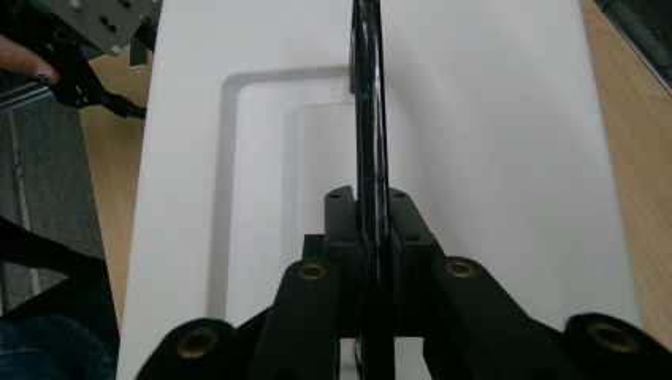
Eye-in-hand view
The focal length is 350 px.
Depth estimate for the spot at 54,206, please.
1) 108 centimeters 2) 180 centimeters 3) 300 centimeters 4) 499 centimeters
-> 1
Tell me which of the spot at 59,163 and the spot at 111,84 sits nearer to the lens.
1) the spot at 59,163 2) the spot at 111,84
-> 2
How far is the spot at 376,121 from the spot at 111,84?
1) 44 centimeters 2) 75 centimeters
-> 1
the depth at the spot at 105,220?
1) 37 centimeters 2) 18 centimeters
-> 1
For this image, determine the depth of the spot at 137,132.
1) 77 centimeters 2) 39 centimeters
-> 2
